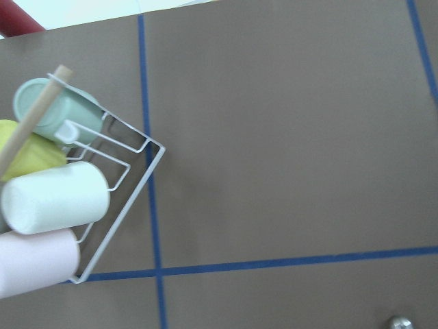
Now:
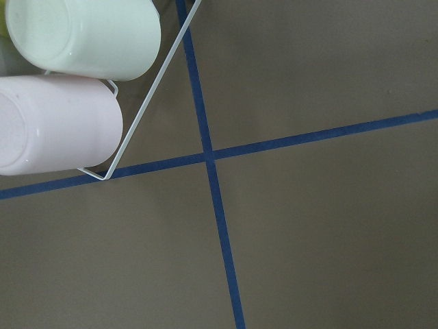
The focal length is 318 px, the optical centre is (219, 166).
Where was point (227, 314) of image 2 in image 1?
out of view
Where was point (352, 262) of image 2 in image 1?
out of view
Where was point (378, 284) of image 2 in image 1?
out of view
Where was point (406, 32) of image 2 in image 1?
[375, 141]
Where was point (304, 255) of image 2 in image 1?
out of view
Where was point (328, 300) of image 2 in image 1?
out of view
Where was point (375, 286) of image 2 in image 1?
out of view
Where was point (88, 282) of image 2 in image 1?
out of view
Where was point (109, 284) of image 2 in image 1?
out of view
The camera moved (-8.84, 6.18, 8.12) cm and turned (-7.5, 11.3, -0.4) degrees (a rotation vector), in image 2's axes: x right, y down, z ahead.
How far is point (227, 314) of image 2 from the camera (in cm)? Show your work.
In image 1: out of view, so can't triangulate
Depth ≈ 34.6 cm
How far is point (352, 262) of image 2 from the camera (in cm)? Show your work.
In image 1: out of view, so can't triangulate
Depth ≈ 34.7 cm
